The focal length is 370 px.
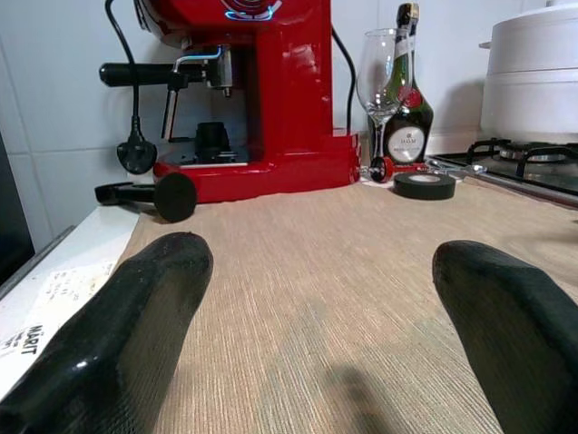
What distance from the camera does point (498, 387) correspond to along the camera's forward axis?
76 mm

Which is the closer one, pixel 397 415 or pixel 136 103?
pixel 397 415

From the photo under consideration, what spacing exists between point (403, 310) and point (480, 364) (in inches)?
4.81

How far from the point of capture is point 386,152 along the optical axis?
0.56 meters

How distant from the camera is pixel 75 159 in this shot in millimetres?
572

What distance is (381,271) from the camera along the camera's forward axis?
24.6 centimetres

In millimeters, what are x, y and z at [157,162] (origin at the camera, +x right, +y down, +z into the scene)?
(-168, -70, 472)

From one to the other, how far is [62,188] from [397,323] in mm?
578

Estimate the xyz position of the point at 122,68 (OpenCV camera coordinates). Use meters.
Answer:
(-0.205, -0.183, 0.455)

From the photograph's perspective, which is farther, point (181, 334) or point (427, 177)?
point (427, 177)

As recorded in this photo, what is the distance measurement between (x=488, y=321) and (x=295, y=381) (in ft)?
0.32

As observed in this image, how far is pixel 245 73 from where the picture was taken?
0.47 meters

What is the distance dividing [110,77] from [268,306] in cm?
38.8

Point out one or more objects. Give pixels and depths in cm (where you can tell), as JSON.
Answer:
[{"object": "bottle", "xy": [407, 117], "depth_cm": 54.1}, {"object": "wine glass", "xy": [379, 82]}]

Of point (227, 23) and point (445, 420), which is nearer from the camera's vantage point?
point (445, 420)

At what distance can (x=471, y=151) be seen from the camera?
0.56m

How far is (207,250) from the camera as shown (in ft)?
0.33

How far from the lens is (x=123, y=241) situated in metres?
0.32
